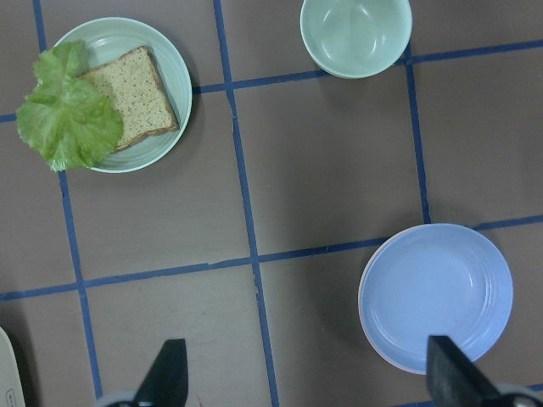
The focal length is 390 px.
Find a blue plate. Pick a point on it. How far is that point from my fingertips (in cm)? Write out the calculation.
Where the fingertips would meet: pixel (304, 346), depth ~ 16.0 cm
Blue plate: pixel (438, 279), depth ~ 53.7 cm
Ahead = object depth - fingertip depth = 53.7 - 16.0 = 37.7 cm
Right of the fingertips ~ 21.2 cm
Down from the fingertips ~ 4.4 cm
Total distance = sqrt(ahead**2 + right**2 + down**2) = sqrt(37.7**2 + 21.2**2 + 4.4**2) = 43.5 cm
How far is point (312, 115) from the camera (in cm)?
53.6
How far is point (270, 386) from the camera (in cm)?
54.6
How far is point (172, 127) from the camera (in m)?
0.508
